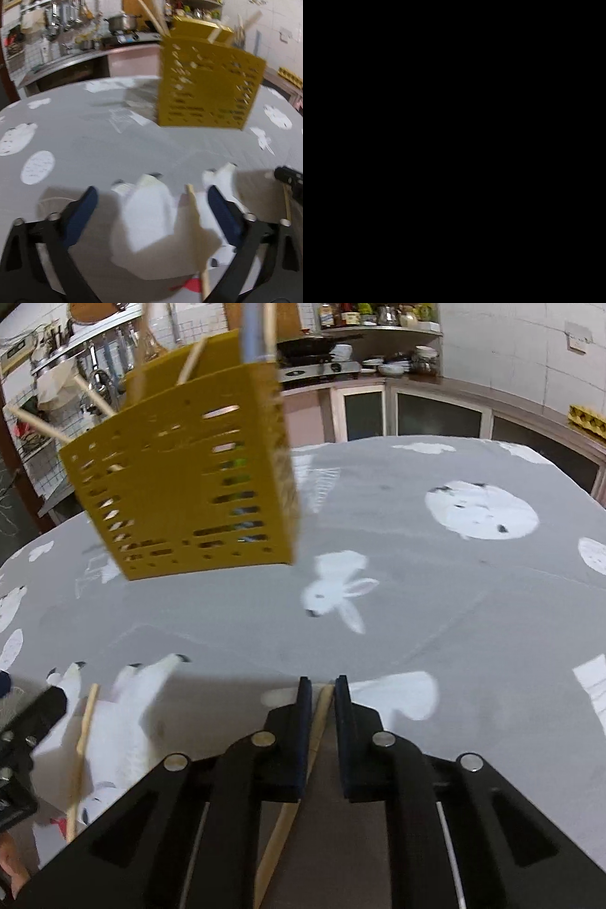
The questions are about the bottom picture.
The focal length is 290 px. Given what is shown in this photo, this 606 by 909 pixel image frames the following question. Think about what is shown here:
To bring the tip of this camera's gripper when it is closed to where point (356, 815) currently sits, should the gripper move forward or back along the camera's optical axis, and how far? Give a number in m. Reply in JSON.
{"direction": "back", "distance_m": 0.037}

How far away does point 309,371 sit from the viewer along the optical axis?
912mm

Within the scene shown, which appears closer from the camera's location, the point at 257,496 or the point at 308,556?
the point at 257,496

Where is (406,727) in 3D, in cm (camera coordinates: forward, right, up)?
(11.2, 4.5, -5.3)

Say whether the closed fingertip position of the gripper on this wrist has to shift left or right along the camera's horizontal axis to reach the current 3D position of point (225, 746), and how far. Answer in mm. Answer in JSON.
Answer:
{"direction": "left", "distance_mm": 46}

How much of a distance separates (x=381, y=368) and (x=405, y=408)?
32.5 cm

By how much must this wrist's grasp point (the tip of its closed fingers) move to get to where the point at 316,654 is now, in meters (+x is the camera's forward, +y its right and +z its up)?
(0.016, -0.002, 0.013)

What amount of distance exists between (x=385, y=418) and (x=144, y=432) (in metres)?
1.43

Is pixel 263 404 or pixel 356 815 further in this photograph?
pixel 263 404

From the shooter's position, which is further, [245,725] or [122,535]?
[122,535]

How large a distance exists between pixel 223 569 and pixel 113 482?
10.3 cm

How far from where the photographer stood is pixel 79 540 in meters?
0.30

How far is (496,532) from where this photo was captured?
0.600 ft

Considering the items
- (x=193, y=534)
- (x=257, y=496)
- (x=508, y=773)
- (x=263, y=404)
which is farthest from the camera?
(x=193, y=534)

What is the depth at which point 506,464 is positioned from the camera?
0.858ft

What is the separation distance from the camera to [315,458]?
0.968ft

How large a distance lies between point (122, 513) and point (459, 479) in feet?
0.98

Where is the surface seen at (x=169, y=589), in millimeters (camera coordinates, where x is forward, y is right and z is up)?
(197, -100, 12)

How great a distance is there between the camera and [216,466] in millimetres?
145

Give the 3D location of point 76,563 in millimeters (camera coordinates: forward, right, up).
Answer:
(257, -267, 50)

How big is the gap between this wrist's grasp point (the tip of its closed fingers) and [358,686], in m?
0.02

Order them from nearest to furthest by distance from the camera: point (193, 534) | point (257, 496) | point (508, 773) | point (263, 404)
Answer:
point (508, 773)
point (263, 404)
point (257, 496)
point (193, 534)

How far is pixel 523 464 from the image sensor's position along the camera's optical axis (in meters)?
0.26

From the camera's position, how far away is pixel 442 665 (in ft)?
0.42

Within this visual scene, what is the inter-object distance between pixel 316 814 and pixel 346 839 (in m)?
0.02

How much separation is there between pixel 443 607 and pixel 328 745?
0.320 feet

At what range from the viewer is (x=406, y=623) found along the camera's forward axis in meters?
0.15
